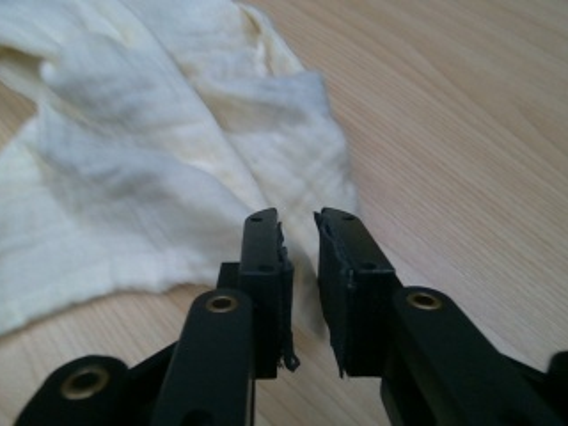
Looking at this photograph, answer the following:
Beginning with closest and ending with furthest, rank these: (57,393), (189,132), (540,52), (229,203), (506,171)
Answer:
(57,393), (229,203), (189,132), (506,171), (540,52)

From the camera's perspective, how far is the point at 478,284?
5.88 inches

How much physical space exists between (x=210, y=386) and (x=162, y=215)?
0.085 metres

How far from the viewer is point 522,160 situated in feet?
0.585

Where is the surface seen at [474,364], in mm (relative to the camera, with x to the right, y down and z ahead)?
(26, 21, 54)

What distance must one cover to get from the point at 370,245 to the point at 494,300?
0.095 metres

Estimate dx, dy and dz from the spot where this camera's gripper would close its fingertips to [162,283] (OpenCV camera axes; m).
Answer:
(-0.046, 0.018, 0.021)

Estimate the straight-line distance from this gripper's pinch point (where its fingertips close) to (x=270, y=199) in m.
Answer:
0.018

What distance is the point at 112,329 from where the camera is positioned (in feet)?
0.444

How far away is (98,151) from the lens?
0.488ft

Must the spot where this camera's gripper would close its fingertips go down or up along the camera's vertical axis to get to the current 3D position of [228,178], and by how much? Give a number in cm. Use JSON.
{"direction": "up", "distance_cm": 1.8}

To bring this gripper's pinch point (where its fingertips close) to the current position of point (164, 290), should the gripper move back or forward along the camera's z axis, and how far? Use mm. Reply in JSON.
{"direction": "forward", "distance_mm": 21}

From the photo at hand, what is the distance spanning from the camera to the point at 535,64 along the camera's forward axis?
0.210 metres

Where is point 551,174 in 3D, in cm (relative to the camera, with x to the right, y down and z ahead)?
(11.8, -1.7, 17.5)

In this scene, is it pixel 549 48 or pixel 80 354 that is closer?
pixel 80 354

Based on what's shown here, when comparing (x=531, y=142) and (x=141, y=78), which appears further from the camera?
(x=531, y=142)

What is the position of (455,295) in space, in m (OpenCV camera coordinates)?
(0.064, 0.031, 0.147)

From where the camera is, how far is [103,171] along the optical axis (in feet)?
0.457

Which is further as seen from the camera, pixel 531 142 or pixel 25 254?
pixel 531 142

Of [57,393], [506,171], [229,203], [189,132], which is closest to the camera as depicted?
[57,393]

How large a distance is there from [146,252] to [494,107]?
0.176 metres

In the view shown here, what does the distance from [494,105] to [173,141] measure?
157mm

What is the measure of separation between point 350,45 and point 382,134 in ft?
0.207

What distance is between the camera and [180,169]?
126 millimetres

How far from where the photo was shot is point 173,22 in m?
0.192

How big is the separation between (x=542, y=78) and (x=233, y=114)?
16.7 cm

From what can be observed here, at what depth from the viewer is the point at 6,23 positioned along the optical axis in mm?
176
